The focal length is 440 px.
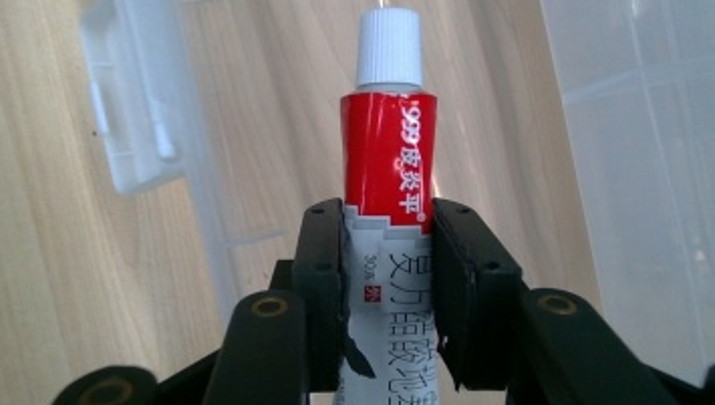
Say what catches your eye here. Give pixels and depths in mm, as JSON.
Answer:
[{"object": "red-white ointment tube", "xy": [387, 178], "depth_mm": 89}]

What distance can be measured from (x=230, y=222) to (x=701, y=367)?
0.304 m

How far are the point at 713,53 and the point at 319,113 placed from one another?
0.842 feet

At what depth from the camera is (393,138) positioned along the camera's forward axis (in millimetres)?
89

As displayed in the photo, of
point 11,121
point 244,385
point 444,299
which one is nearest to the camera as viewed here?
point 244,385

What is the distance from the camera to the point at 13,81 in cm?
20.3

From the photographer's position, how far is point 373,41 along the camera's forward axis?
91mm

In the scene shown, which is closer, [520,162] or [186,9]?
[186,9]

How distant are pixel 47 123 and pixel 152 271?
0.283 feet

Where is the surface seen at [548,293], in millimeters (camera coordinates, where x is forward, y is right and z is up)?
(72, 31, -15)

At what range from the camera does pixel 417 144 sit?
0.295 ft

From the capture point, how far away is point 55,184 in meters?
0.206

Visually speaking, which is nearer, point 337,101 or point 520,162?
point 337,101

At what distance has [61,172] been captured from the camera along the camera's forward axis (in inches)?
8.15

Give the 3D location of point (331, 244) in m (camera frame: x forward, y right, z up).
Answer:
(0.083, -0.005, -0.008)

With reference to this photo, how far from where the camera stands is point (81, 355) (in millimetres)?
208

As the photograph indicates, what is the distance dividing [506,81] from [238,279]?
0.609 feet

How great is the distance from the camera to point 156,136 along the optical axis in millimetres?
124
